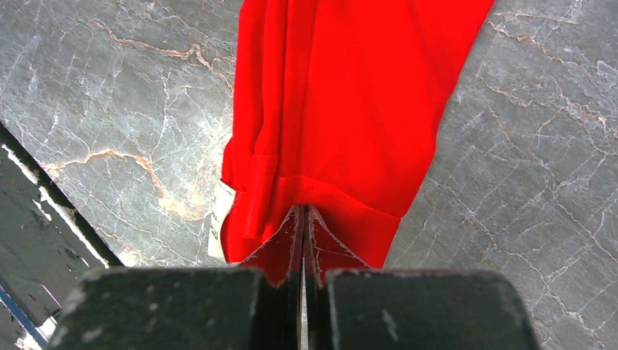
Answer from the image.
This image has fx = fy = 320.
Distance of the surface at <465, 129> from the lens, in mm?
152 mm.
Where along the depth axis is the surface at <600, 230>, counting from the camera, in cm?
14.7 cm.
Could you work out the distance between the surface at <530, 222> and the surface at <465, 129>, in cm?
5.4 cm.
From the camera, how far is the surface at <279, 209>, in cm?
15.8 cm.
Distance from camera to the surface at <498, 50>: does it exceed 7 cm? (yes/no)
Yes.
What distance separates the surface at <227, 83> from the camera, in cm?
16.4 cm.
